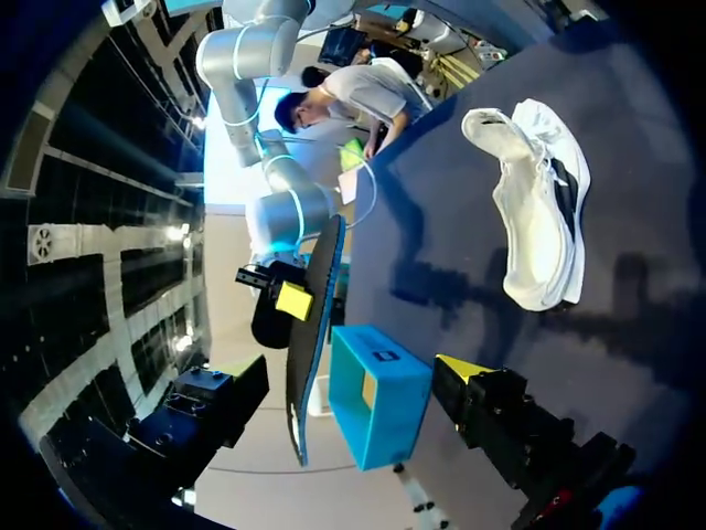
additional distance pixel (312, 446) beyond pixel (458, 97) ... 1333mm
more remote of pixel (276, 424) and pixel (441, 329) ... pixel (276, 424)
pixel (290, 458) camera range ... 1529mm
distance from camera to pixel (359, 380) ... 799mm
